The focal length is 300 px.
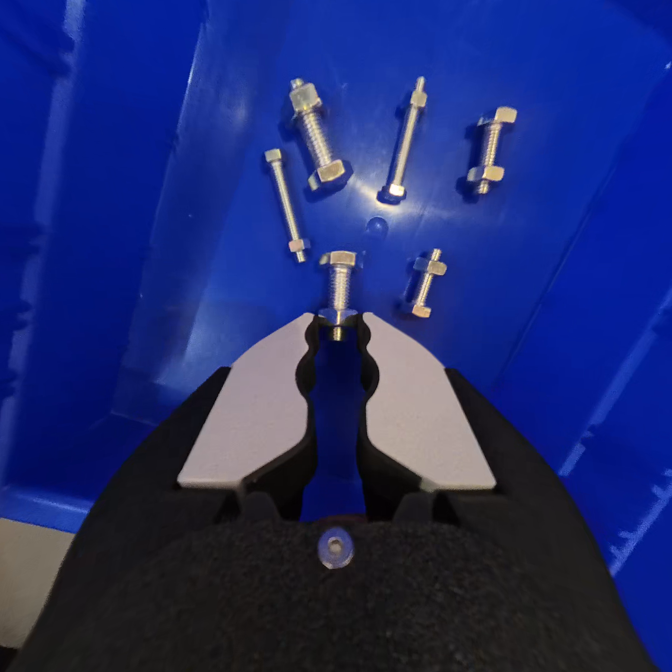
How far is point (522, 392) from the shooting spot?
0.142 meters

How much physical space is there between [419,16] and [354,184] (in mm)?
66

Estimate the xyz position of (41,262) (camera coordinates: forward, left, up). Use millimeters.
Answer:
(90, 87, 22)

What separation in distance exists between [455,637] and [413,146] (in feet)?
0.504

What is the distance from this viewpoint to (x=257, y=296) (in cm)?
14.3

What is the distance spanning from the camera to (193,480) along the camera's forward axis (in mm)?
63

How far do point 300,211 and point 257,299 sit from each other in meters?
0.044

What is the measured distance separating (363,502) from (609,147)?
0.209 m

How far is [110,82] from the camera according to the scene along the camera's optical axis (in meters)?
0.089

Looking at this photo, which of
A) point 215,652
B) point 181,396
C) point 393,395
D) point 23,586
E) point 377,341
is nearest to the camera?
point 215,652

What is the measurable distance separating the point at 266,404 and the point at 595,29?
0.643ft

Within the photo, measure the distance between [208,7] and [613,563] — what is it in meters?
0.238

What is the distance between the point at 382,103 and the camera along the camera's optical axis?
126 millimetres

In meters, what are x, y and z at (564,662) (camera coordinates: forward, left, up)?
(0.038, -0.029, -0.042)

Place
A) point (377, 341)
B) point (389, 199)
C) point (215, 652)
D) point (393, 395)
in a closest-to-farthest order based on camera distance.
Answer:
point (215, 652)
point (393, 395)
point (377, 341)
point (389, 199)

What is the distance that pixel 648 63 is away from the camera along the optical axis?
0.416 ft

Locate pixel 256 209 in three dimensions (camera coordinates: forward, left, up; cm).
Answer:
(13.3, 3.5, 5.6)

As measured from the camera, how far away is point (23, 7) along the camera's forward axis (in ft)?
0.214

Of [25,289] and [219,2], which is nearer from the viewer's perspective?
[25,289]

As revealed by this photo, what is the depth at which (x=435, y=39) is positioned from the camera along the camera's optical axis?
122mm

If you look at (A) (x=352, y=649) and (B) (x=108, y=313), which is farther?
(B) (x=108, y=313)

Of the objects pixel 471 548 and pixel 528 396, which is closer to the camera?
pixel 471 548

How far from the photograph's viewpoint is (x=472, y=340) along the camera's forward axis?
0.501 feet
